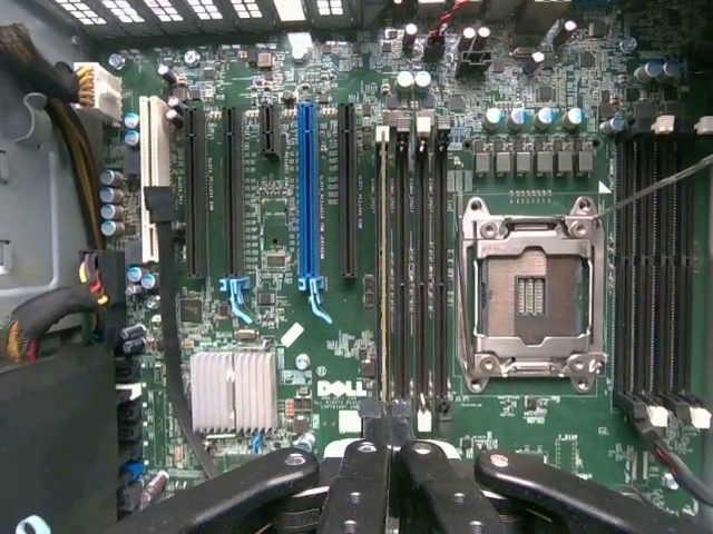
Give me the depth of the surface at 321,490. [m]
0.097
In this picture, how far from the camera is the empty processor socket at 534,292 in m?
0.230
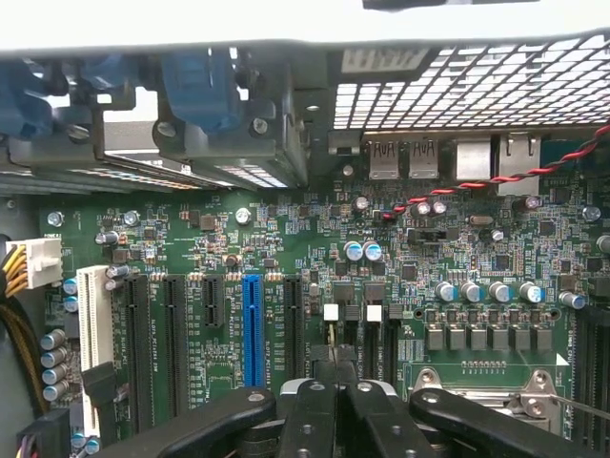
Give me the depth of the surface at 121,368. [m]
0.200
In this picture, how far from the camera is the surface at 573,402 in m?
0.168
